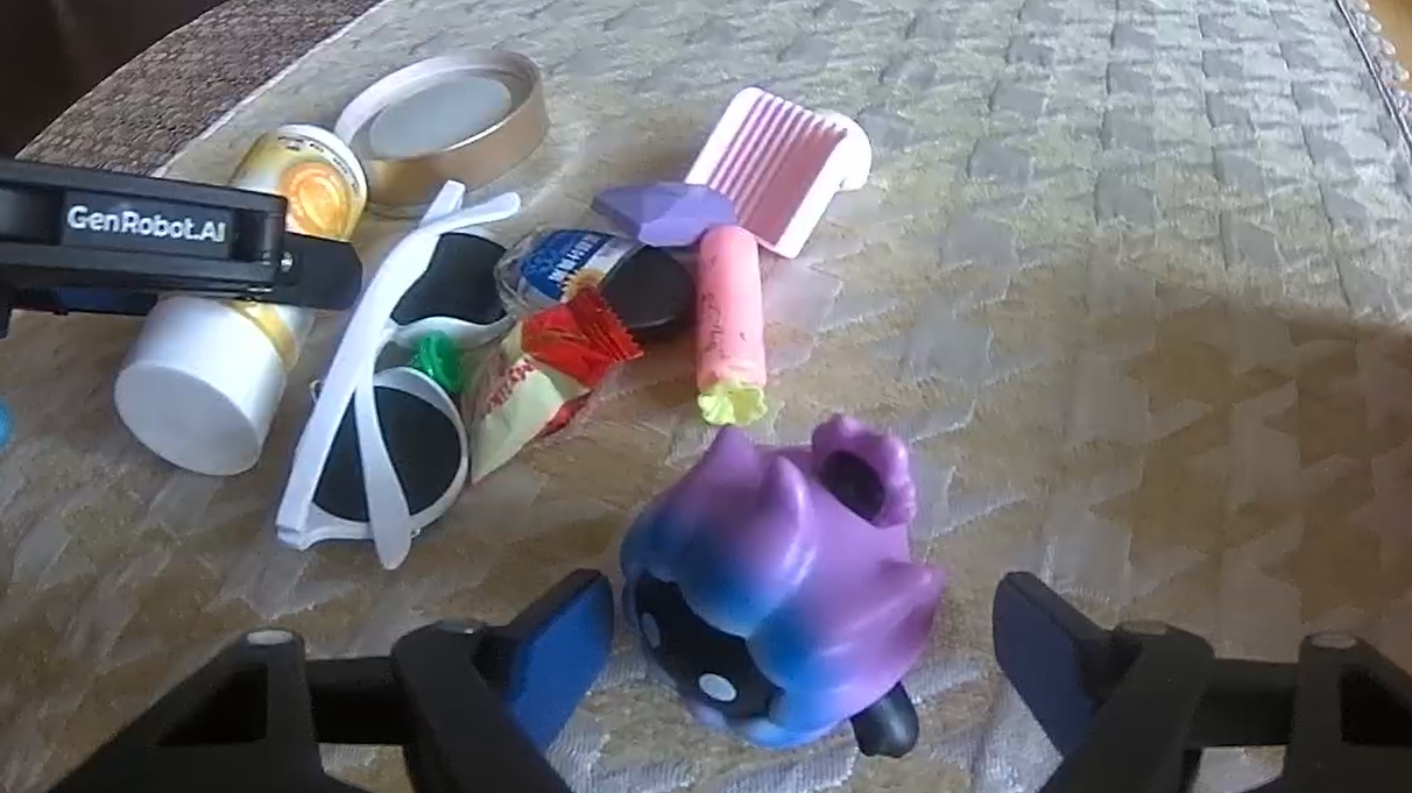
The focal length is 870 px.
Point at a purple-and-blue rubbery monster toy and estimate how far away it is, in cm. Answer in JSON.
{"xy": [778, 596], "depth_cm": 12.3}
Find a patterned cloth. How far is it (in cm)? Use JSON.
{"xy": [1141, 270], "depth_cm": 24.3}
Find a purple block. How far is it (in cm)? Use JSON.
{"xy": [668, 212], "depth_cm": 22.2}
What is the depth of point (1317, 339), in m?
0.225
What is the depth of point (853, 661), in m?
0.125
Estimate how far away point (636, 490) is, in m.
0.191
